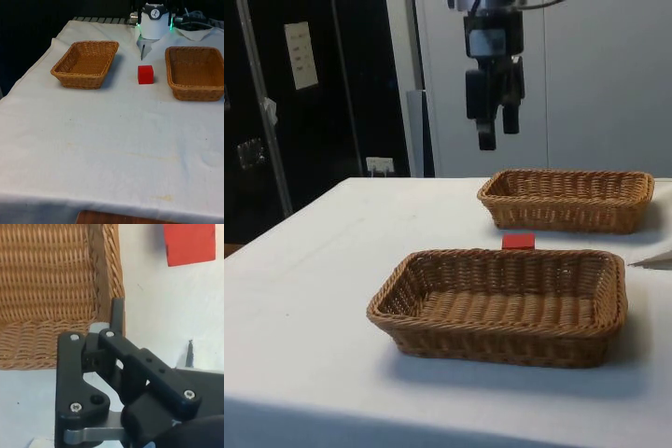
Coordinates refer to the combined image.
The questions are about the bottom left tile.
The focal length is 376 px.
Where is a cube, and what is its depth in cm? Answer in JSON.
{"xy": [190, 238], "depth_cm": 36.1}
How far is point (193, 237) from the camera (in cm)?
36.0
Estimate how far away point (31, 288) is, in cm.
44.1
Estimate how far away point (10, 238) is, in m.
0.401
